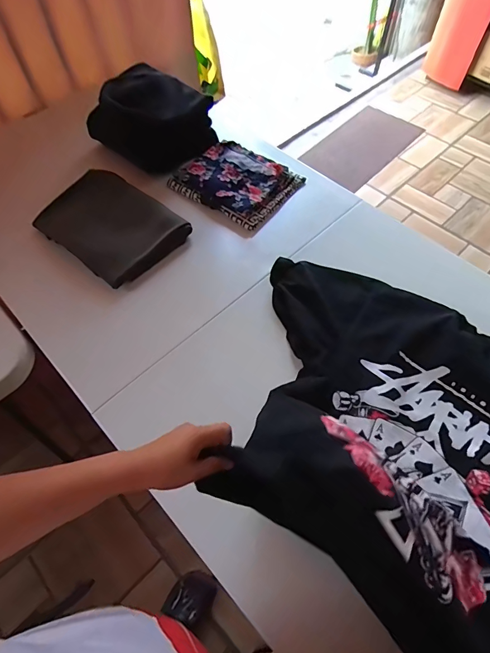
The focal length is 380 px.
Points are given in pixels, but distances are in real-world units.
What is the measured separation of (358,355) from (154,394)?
0.378 m

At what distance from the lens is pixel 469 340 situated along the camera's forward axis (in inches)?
25.86

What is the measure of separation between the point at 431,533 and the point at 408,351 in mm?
318

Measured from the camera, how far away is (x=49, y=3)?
1.041 m

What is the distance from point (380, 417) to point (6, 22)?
4.370 feet

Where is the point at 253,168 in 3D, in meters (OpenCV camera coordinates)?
(0.021, -0.379, 0.919)

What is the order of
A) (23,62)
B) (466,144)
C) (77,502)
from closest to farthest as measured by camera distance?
1. (77,502)
2. (23,62)
3. (466,144)

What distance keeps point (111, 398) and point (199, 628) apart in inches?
32.36

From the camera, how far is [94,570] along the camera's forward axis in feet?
3.808

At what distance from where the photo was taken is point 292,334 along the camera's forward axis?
2.317ft

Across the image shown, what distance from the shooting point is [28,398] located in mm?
1189

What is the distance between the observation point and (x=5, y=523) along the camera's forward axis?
34.2 cm

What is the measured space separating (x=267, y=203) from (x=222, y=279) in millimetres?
229

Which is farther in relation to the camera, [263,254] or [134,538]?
[134,538]

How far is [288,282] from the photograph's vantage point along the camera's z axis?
29.55 inches

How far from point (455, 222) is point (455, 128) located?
2.616 ft

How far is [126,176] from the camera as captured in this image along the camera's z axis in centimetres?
98.8

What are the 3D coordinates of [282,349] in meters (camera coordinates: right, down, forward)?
(0.076, 0.048, 0.787)

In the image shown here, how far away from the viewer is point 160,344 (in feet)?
2.336

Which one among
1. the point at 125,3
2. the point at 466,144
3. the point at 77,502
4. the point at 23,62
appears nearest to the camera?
the point at 77,502

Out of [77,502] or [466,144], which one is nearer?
[77,502]

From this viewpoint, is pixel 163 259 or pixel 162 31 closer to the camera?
pixel 163 259

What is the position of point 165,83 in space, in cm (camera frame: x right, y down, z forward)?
(-18.9, -57.7, 91.0)
